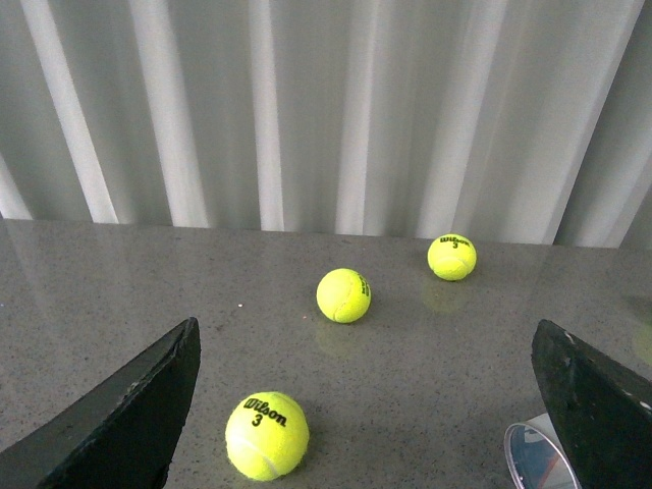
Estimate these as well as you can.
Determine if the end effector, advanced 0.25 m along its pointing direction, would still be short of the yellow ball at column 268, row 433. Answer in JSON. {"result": false}
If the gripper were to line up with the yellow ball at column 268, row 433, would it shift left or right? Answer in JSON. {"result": "left"}
